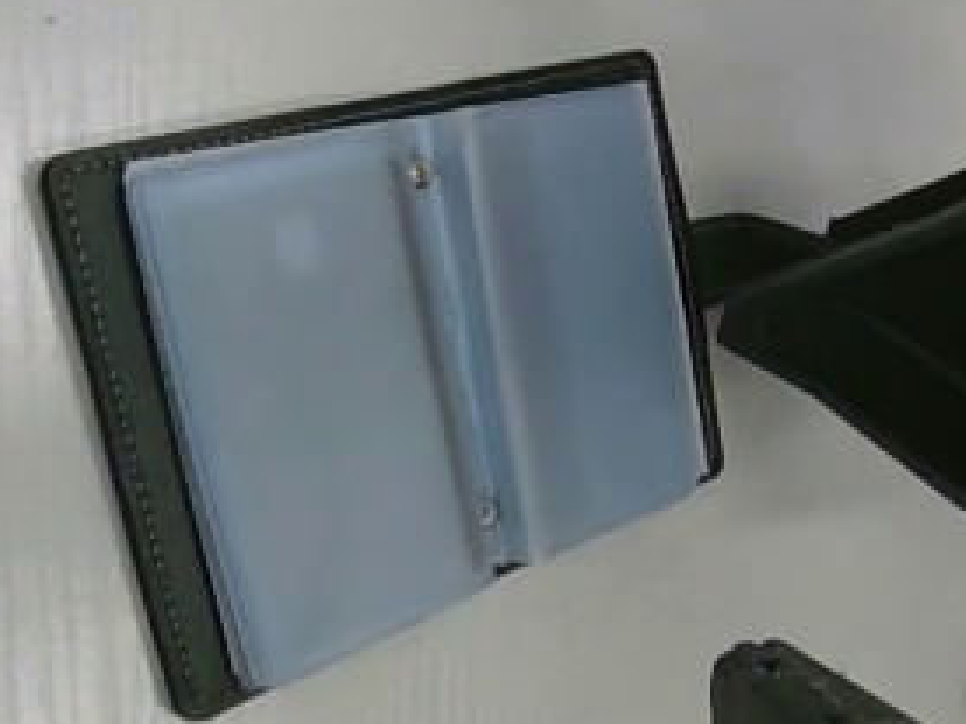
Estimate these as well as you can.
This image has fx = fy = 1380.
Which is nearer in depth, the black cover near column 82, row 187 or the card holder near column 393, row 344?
black cover

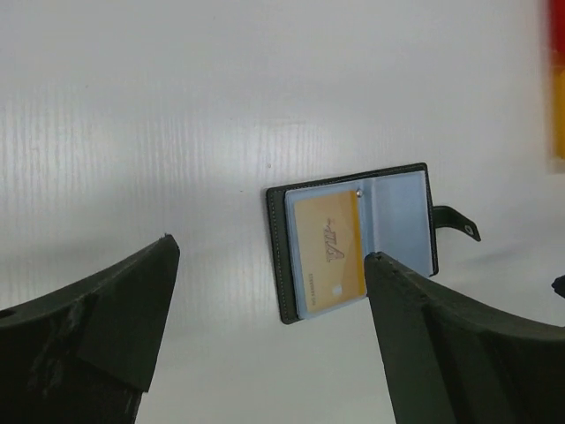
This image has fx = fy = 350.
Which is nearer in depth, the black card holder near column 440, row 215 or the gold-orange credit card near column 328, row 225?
gold-orange credit card

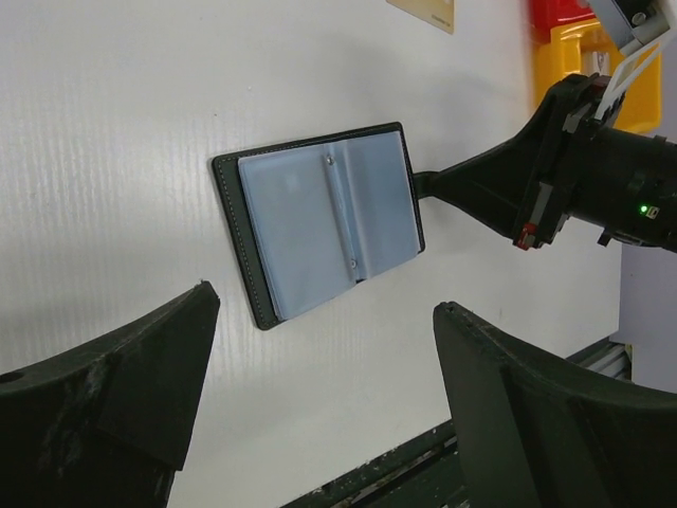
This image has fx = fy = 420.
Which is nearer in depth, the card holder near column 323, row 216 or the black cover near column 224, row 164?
black cover

